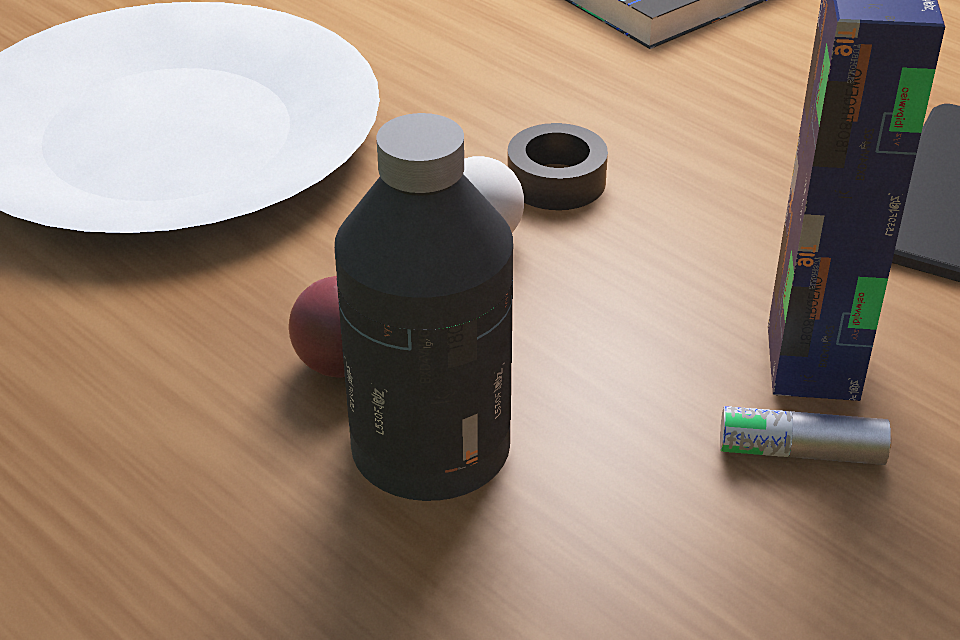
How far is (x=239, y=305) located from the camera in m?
0.657

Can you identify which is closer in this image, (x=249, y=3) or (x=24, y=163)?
(x=24, y=163)

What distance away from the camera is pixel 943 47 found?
0.836 meters

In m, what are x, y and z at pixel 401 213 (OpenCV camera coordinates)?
(-0.027, -0.037, 0.497)

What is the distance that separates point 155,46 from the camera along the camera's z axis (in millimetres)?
819

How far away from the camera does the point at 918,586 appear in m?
0.531

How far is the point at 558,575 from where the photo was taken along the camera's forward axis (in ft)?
1.758

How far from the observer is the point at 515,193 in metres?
0.669

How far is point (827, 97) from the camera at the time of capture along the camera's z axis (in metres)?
0.517

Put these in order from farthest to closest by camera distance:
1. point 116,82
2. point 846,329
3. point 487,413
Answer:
1. point 116,82
2. point 846,329
3. point 487,413

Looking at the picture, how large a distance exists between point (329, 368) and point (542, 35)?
32.5cm

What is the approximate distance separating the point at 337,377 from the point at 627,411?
12.4 cm

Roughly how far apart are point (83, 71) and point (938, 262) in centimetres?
46.4

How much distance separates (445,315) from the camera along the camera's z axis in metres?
0.506

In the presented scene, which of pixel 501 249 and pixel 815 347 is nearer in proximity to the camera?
pixel 501 249

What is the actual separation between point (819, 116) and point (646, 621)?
193 millimetres

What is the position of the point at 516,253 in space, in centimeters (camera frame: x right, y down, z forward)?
(1.7, -3.2, 68.7)
